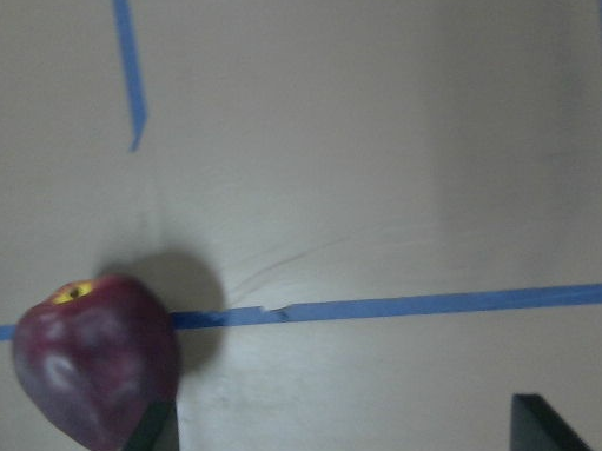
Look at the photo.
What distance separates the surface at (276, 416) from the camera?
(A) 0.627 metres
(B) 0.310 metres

(B)

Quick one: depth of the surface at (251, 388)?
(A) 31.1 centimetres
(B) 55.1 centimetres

(A)

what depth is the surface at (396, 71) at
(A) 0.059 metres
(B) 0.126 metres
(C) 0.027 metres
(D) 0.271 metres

(D)

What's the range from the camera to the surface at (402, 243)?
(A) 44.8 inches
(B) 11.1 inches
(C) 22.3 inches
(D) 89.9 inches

(B)

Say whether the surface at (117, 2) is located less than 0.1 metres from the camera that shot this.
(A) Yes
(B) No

(B)

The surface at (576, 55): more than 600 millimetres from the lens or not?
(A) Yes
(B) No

(B)

